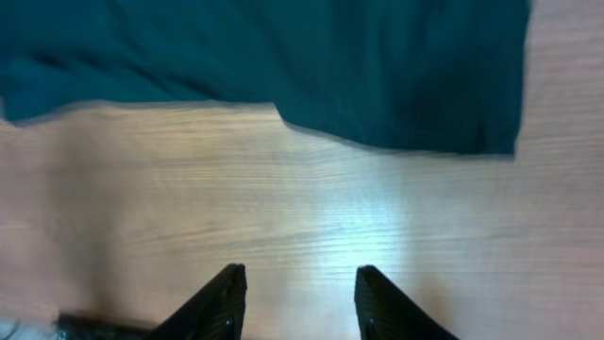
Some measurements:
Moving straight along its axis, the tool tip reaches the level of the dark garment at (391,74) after 19.4 cm.
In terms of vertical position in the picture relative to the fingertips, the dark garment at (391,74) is further up.
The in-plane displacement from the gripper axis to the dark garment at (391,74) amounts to 7.6 cm to the right and 3.7 cm up.
